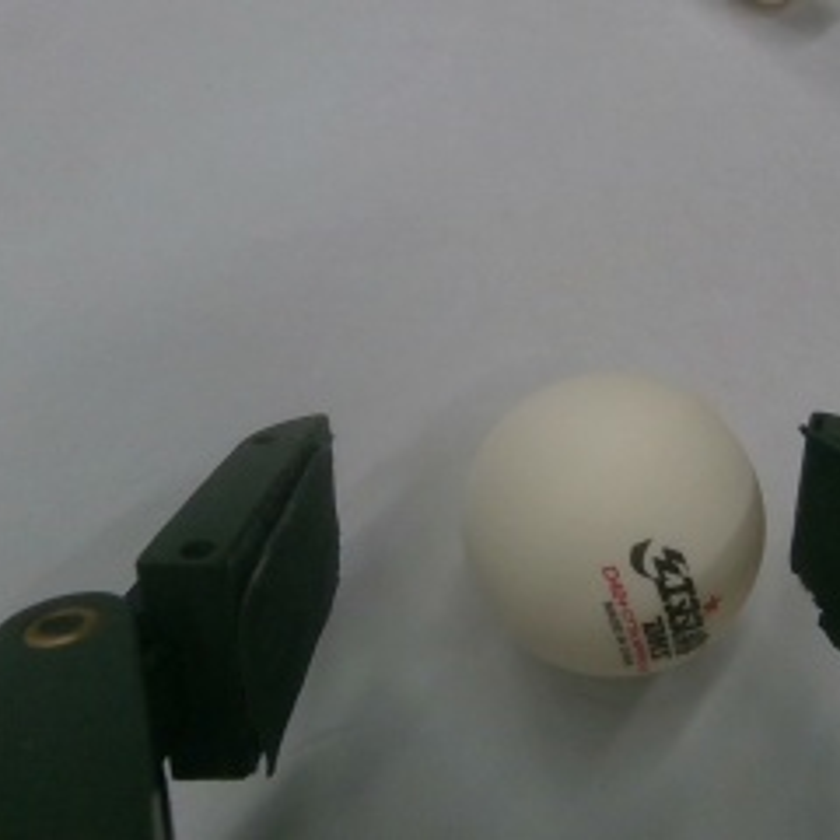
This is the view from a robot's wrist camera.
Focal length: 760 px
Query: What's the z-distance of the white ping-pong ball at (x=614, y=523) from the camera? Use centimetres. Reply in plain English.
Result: The white ping-pong ball at (x=614, y=523) sits 7.4 cm from the camera.
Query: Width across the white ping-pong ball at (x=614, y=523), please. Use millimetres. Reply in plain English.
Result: To fit around the white ping-pong ball at (x=614, y=523), the fingers should spread 31 mm.
